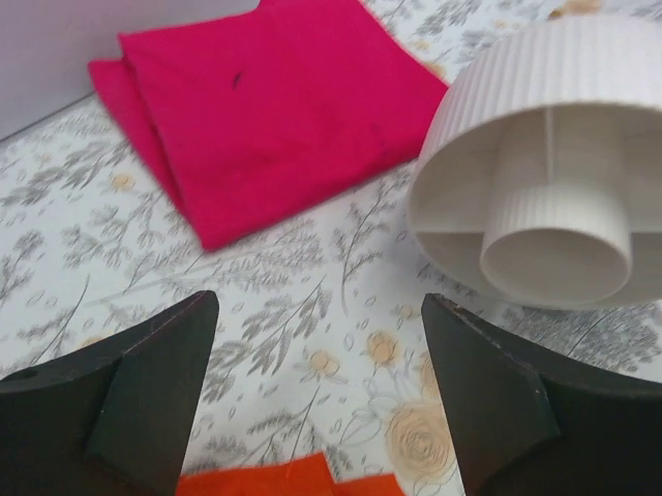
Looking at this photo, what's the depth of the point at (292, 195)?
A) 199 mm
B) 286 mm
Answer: B
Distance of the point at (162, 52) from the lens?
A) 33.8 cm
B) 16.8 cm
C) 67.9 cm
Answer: A
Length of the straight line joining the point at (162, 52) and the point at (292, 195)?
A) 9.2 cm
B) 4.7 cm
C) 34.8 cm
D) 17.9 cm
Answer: D
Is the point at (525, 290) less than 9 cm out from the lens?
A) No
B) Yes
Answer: A
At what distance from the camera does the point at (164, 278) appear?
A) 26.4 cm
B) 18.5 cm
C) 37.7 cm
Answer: A
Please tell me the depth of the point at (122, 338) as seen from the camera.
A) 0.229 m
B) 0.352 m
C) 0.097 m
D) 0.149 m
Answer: C
